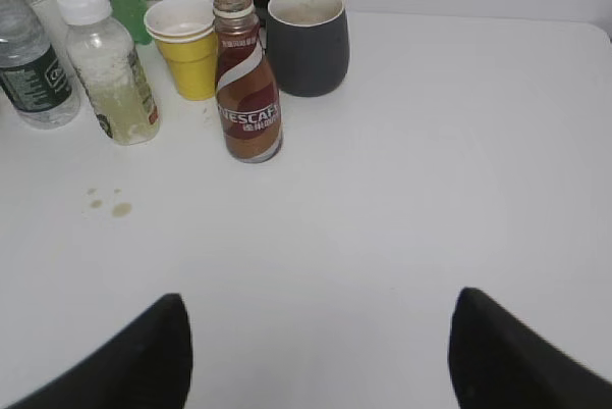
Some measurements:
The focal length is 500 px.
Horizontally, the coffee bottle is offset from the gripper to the left.
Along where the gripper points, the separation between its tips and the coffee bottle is 0.327 meters.
